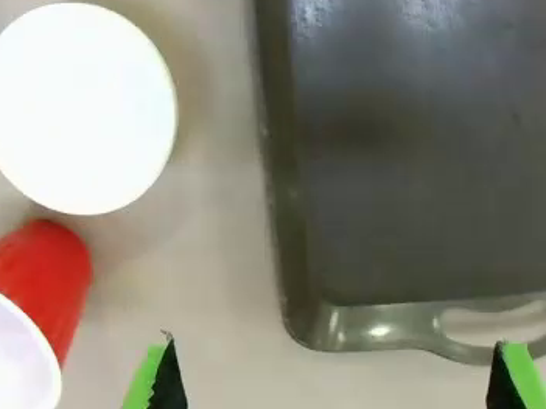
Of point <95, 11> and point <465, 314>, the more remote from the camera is point <465, 314>.
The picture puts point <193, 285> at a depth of 372 mm.
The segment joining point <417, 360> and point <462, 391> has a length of 51 mm.
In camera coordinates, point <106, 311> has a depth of 386 mm.
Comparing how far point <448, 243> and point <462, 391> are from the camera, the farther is point <462, 391>.
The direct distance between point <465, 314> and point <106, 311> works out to 249 mm.
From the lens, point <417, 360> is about 385 mm away.
